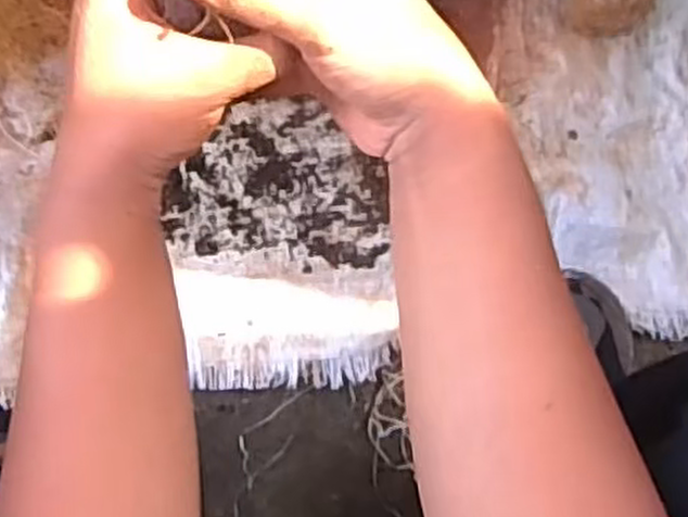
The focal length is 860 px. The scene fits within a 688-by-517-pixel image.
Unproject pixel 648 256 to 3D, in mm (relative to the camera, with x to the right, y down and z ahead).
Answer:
(281, -1, 811)

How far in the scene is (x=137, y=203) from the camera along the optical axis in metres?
0.379

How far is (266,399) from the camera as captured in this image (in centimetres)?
75.1

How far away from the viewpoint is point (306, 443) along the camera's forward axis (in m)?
0.748

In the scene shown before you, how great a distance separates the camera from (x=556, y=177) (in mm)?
769

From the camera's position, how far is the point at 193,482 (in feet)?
1.274

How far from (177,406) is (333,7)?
0.190 m

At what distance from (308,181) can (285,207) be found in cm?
3.2

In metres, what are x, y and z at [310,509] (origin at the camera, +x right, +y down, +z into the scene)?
(-0.030, 0.218, 0.741)

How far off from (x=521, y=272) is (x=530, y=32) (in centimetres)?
52.2

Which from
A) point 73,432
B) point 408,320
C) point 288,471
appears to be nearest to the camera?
point 73,432

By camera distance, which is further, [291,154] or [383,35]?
[291,154]

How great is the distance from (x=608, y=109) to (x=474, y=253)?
19.75 inches

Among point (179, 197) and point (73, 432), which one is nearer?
point (73, 432)

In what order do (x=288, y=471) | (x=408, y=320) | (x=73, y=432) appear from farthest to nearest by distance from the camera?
(x=288, y=471), (x=408, y=320), (x=73, y=432)

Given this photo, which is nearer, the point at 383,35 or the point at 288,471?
the point at 383,35

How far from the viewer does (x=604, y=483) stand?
363mm

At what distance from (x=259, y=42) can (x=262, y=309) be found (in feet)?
1.335

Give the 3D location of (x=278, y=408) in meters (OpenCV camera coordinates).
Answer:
(-0.058, 0.132, 0.749)

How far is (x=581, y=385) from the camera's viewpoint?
373 mm

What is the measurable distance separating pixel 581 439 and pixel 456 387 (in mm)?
55

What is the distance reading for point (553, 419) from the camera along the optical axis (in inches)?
14.29

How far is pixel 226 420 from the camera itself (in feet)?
2.427
